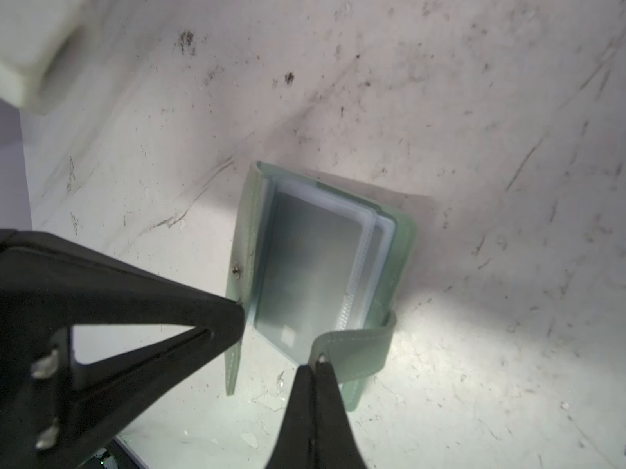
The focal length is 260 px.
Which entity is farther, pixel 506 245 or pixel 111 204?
pixel 111 204

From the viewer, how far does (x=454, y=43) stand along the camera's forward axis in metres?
0.11

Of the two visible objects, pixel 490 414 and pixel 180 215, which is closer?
pixel 490 414

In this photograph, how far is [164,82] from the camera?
201 millimetres

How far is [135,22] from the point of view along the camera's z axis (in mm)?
212

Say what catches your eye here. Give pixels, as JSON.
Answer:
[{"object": "dark card", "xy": [306, 264]}]

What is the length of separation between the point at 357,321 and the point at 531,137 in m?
0.10

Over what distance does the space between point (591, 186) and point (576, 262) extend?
26 mm

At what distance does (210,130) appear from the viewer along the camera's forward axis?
182 millimetres

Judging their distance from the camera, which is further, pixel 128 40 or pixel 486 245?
pixel 128 40

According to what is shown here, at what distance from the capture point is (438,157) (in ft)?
0.37

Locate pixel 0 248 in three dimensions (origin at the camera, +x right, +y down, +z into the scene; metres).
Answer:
(-0.082, 0.003, 0.069)

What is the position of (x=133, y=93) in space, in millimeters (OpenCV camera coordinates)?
(-156, -114, 225)

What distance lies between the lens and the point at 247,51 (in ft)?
0.52

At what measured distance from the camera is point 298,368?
91mm

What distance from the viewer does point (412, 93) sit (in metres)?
0.12

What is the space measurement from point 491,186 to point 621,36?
0.178 feet

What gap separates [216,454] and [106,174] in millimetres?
267
